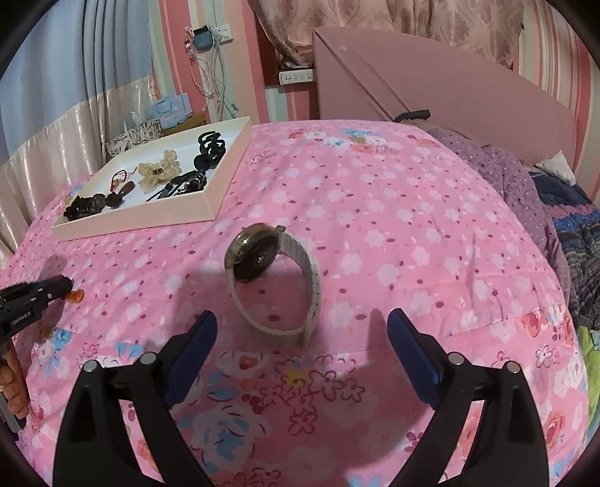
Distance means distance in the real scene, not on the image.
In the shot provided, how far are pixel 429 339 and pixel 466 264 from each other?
0.322ft

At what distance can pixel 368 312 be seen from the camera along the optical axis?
0.423ft

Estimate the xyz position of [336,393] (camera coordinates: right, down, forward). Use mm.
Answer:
(18, 75, 99)

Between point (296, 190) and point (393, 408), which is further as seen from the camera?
point (296, 190)

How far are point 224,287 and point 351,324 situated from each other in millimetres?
88

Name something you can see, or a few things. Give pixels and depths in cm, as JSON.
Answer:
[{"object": "pink headboard panel", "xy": [431, 82], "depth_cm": 67.4}, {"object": "wristwatch", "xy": [259, 255], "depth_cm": 14.7}]

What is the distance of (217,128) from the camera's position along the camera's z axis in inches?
13.89

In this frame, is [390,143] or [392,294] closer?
[392,294]

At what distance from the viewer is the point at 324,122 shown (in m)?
0.365

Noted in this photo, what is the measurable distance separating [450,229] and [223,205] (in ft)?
0.698

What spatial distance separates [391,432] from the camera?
0.259 feet

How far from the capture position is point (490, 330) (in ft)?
0.334

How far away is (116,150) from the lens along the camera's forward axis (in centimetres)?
57.9

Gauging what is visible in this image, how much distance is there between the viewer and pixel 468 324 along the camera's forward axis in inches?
4.32

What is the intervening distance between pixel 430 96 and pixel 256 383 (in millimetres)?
1093

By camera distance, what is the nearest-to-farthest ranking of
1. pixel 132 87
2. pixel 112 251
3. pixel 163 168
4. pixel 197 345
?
1. pixel 197 345
2. pixel 112 251
3. pixel 163 168
4. pixel 132 87

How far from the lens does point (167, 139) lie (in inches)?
14.05

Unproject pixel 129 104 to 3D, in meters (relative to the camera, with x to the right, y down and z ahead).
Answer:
(-0.801, -0.662, 0.696)
